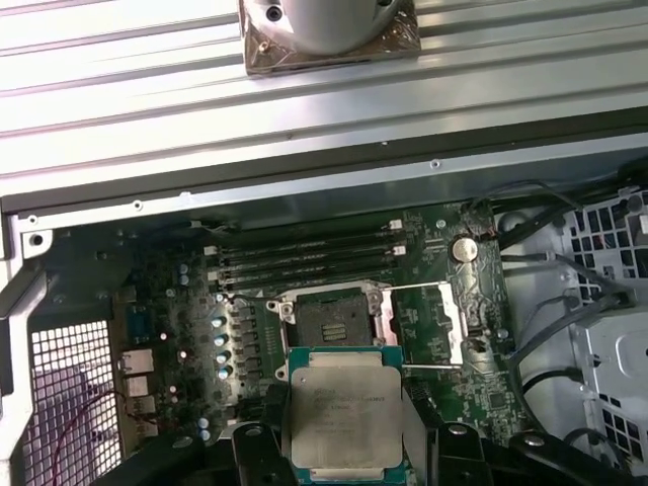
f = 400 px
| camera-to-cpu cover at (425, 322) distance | 12.7 in. |
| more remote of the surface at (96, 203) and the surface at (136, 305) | The surface at (136, 305). |
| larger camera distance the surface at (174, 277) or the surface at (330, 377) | The surface at (174, 277). |
